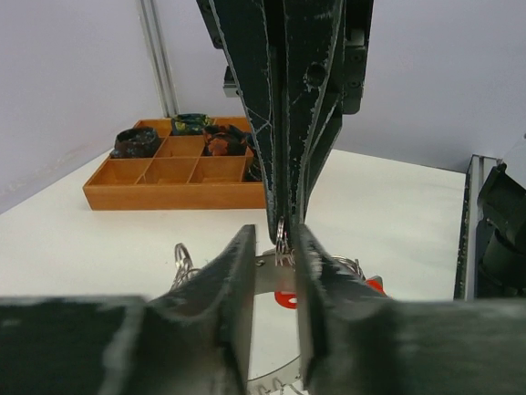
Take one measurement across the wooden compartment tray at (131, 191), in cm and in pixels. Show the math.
True size ≈ 26.5 cm
Opposite edges: (101, 164), (249, 164)
Size in the image = 249 − 101 = 148 px
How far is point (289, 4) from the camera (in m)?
0.125
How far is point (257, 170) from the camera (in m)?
0.582
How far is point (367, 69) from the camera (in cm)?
68.4
